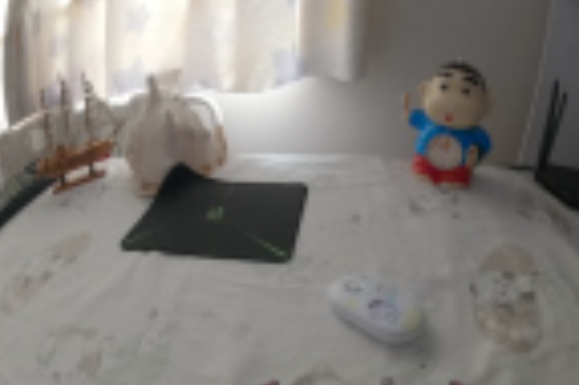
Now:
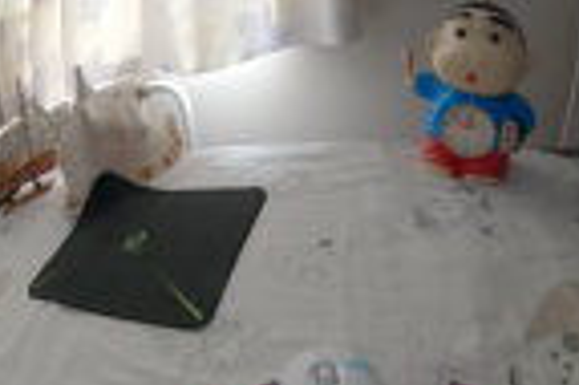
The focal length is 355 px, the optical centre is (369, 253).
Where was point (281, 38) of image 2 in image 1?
[301, 69]
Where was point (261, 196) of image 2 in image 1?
[304, 189]
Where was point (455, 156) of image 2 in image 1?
[435, 168]
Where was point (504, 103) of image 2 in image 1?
[469, 134]
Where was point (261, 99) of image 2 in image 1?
[279, 116]
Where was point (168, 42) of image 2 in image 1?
[209, 63]
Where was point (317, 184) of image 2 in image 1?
[342, 183]
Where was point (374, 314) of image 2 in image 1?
[390, 254]
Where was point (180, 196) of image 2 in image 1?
[242, 186]
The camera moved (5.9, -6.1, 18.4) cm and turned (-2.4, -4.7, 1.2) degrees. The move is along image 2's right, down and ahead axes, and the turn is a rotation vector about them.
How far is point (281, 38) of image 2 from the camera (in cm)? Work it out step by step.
Match in image 1: (301, 69)
Lens distortion: too large to triangulate
Depth ≈ 56.7 cm
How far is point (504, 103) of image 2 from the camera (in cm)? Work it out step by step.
Match in image 1: (469, 134)
Lens distortion: too large to triangulate
Depth ≈ 34.7 cm
